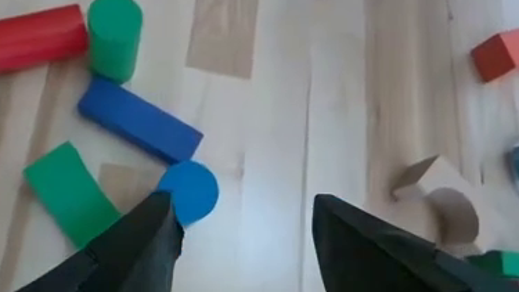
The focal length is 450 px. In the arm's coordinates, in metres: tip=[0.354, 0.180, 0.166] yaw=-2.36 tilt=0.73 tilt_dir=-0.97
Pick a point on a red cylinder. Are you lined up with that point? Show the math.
Red cylinder: pixel (33, 39)
Spot straight below the gripper: (175, 264)
Gap right in the image ≈ -0.090 m
Gap up in the image ≈ 0.121 m
Image right, in the arm's axes = (cos(yaw), sin(yaw)) = (cos(-2.36), sin(-2.36)) = (-0.710, -0.704)
Image up, in the arm's axes = (-sin(yaw), cos(yaw)) = (0.704, -0.710)
Move = gap right × image right + gap up × image up = -0.090 × (-0.710, -0.704) + 0.121 × (0.704, -0.710) = (0.149, -0.023) m
Goal = tip + move = (0.354, 0.180) + (0.149, -0.023) = (0.503, 0.157) m
Length of the move = √(0.149² + (-0.023)²) = 0.151 m
Lined up (within 0.02 m)? 0.151 ≥ 0.02, so no
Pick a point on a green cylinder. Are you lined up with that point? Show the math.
Green cylinder: pixel (112, 13)
Spot straight below the gripper: (175, 264)
Gap right in the image ≈ -0.044 m
Gap up in the image ≈ 0.123 m
Image right, in the arm's axes = (cos(yaw), sin(yaw)) = (cos(-2.36), sin(-2.36)) = (-0.710, -0.704)
Image up, in the arm's axes = (-sin(yaw), cos(yaw)) = (0.704, -0.710)
Move = gap right × image right + gap up × image up = -0.044 × (-0.710, -0.704) + 0.123 × (0.704, -0.710) = (0.118, -0.056) m
Goal = tip + move = (0.354, 0.180) + (0.118, -0.056) = (0.472, 0.124) m
Length of the move = √(0.118² + (-0.056)²) = 0.131 m
Lined up (within 0.02 m)? 0.131 ≥ 0.02, so no
